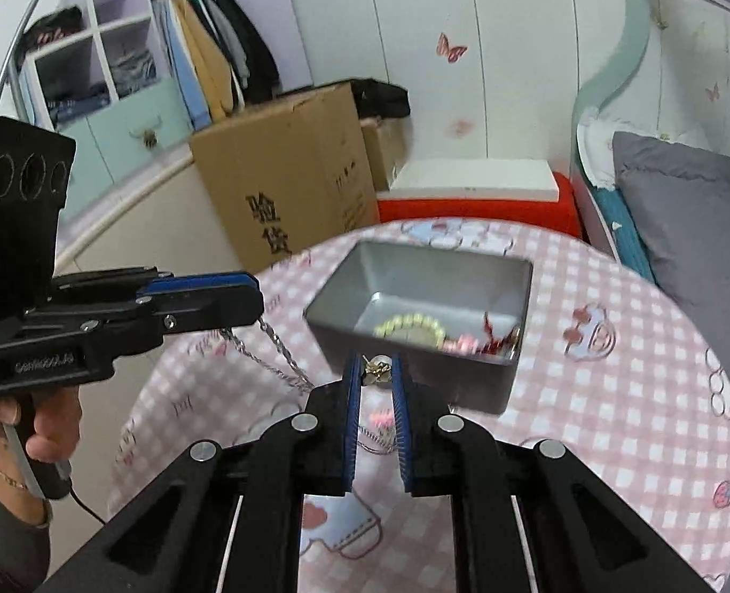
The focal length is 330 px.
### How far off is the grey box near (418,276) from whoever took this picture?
0.273 m.

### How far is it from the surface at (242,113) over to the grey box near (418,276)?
0.965 m.

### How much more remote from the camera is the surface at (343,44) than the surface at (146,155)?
0.267 m.

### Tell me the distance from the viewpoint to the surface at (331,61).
1.143 m.

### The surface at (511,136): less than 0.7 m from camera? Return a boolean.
False

